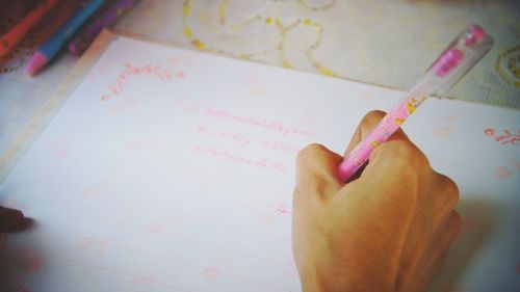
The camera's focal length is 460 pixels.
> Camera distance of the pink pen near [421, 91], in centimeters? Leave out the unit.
24.6
